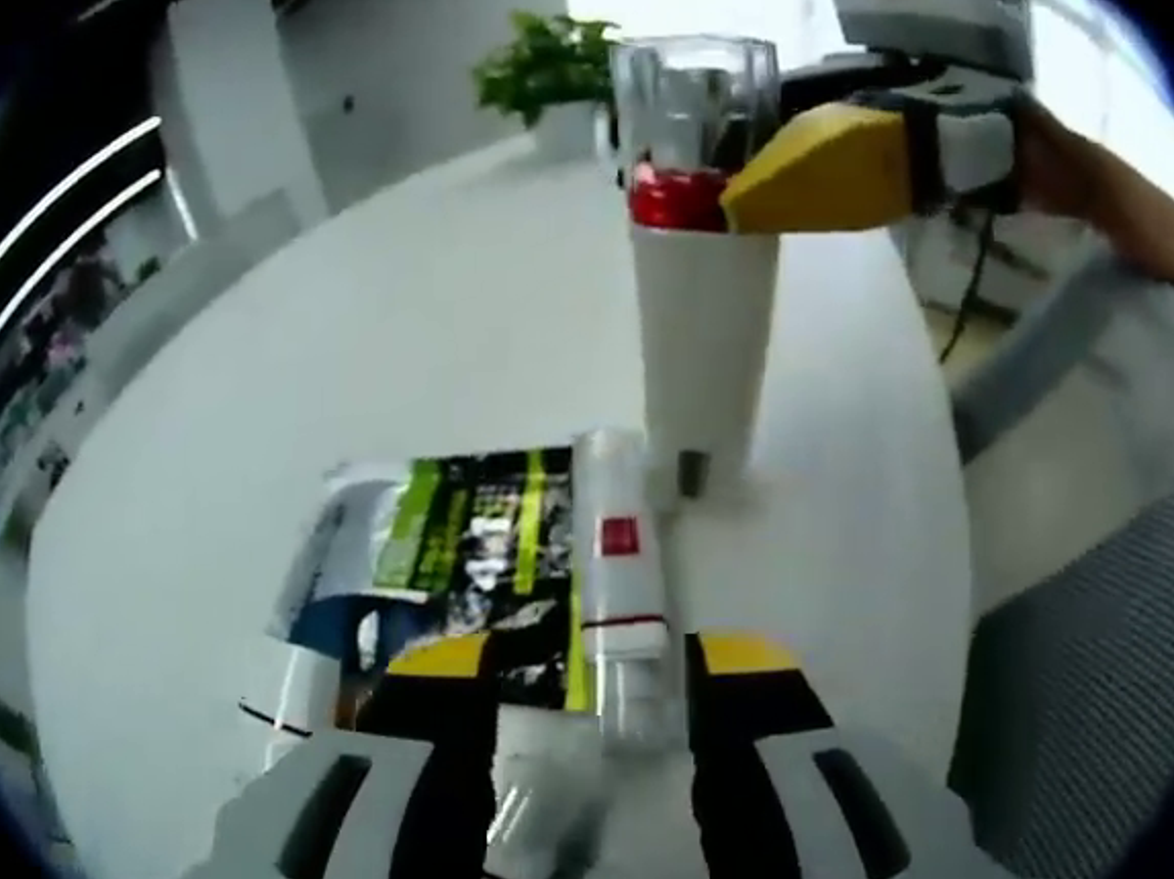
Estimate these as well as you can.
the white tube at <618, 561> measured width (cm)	2.7
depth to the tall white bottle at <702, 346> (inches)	4.3
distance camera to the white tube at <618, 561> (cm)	13.8
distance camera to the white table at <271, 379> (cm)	32.4
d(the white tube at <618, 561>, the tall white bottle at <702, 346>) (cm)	7.2
